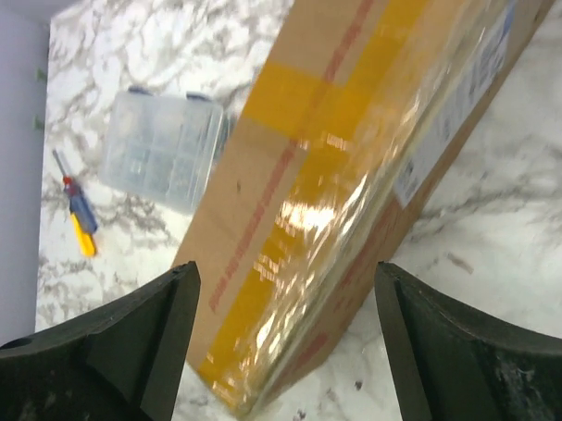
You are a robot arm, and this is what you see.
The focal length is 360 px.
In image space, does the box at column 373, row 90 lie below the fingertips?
no

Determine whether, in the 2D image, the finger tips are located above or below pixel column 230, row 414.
above

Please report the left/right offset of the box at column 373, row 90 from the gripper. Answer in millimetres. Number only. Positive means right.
+51

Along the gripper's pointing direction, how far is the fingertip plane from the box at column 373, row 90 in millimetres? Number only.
118

